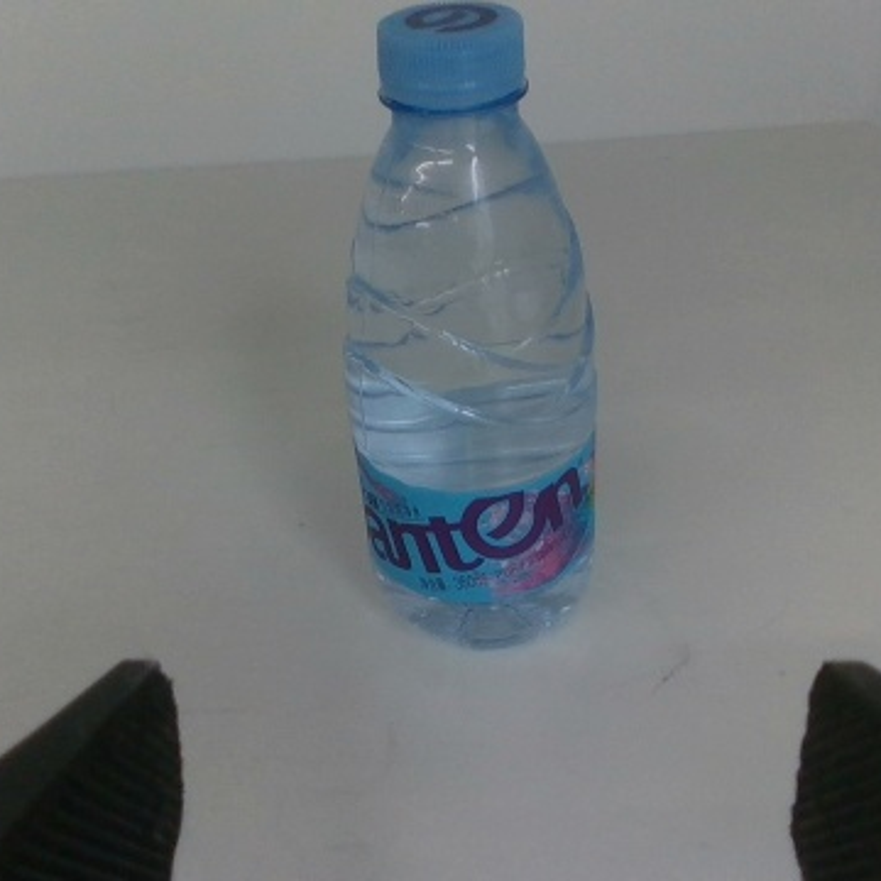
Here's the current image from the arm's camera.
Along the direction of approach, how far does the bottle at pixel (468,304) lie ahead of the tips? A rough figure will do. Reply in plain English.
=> The remaining forward travel before the fingers are even with the bottle at pixel (468,304) is 15 centimeters.
